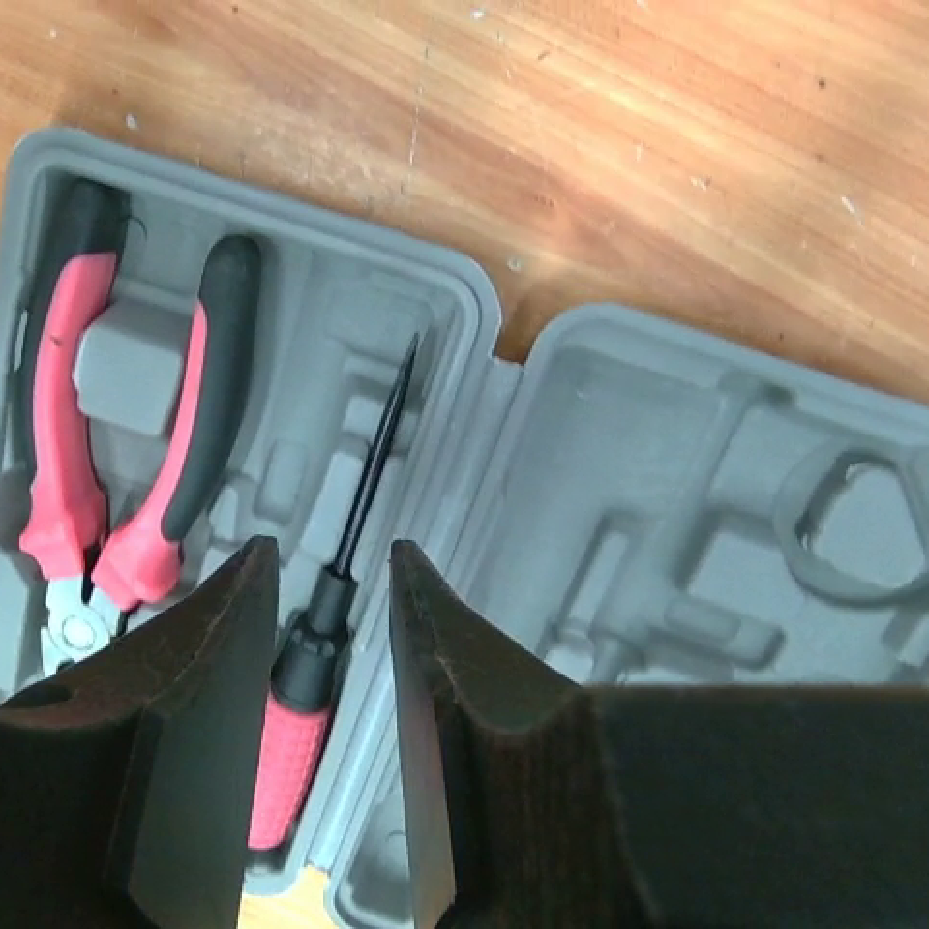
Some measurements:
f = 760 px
Going by the image alone, is the screwdriver seen at column 302, row 676 on the right or the left of the tool case seen at column 668, row 504?
Answer: Left
Horizontally in the image, is the pliers seen at column 95, row 589 on the left or the right of the screwdriver seen at column 302, row 676?
Answer: Left
Against the tool case seen at column 668, row 504, is the screwdriver seen at column 302, row 676 down or up in the picture?
Answer: Down
